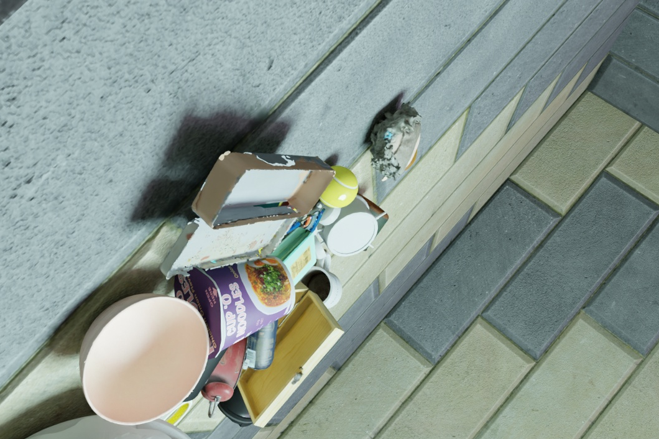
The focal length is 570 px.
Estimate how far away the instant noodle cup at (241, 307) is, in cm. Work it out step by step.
Edge pixels: (200, 314), (286, 268)
Real span across the view ~ 12.4 cm
Span in pixels = sqrt((286 - 200)**2 + (314 - 268)**2) = 98 px
Distance = focal length * real span / span in pixels = 570 * 12.4 / 98 = 72.1 cm
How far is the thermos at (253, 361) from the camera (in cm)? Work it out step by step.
Edge pixels: (276, 320), (241, 426)
Real span across the view ~ 24.5 cm
Span in pixels = sqrt((276 - 241)**2 + (426 - 320)**2) = 112 px
Distance = focal length * real span / span in pixels = 570 * 24.5 / 112 = 124.7 cm
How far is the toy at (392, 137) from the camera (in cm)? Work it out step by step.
Edge pixels: (398, 106), (395, 177)
Real span across the view ~ 12.0 cm
Span in pixels = sqrt((398 - 395)**2 + (177 - 106)**2) = 71 px
Distance = focal length * real span / span in pixels = 570 * 12.0 / 71 = 96.3 cm
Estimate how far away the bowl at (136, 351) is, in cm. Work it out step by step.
Edge pixels: (145, 293), (144, 423)
Real span across the view ~ 15.1 cm
Span in pixels = sqrt((145 - 144)**2 + (423 - 293)**2) = 130 px
Distance = focal length * real span / span in pixels = 570 * 15.1 / 130 = 66.2 cm
